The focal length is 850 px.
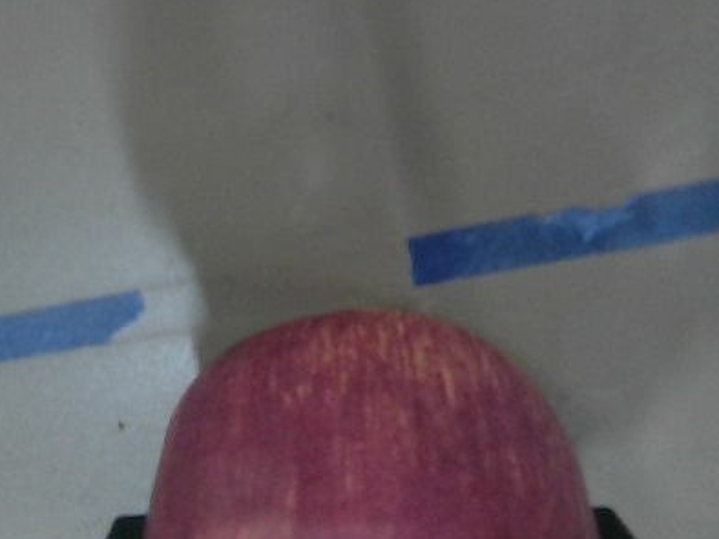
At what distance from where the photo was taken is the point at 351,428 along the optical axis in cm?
12.6

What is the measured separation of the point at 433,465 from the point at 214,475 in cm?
3.3

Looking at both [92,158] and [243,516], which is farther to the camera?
[92,158]

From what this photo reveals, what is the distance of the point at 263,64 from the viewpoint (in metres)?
0.136

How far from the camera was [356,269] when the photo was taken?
0.502 feet

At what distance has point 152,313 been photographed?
159mm

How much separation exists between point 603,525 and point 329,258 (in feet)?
0.210

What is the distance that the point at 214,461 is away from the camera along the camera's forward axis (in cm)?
12.9

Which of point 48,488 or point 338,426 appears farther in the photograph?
point 48,488

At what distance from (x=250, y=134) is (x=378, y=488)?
6.1cm

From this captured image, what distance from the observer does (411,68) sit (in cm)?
13.6

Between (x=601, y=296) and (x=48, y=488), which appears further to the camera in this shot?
(x=48, y=488)

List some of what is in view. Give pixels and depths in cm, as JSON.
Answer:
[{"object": "red apple", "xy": [375, 512], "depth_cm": 11.8}]

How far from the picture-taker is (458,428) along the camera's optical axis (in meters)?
0.129

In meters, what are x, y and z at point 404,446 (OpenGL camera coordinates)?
(0.006, -0.025, -0.124)

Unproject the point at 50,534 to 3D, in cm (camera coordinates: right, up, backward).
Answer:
(-6.9, -5.9, -18.6)

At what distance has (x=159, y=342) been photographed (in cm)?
16.2

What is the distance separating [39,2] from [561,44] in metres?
0.083
